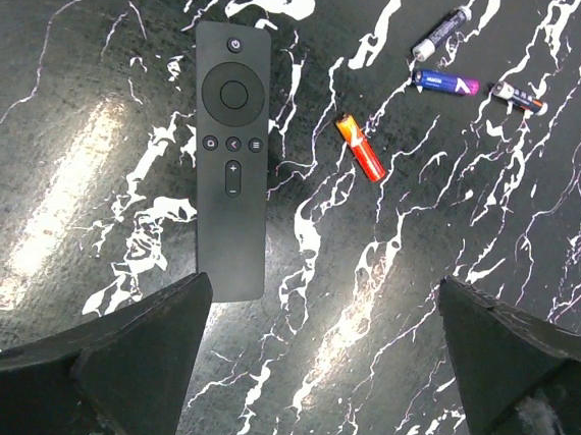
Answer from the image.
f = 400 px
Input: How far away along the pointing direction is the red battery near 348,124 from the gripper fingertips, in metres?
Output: approx. 0.116m
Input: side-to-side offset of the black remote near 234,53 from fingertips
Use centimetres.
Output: left: 4.6cm
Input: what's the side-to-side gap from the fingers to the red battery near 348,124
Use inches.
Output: right: 0.5in
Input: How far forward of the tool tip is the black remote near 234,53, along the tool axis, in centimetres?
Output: approx. 11.7cm
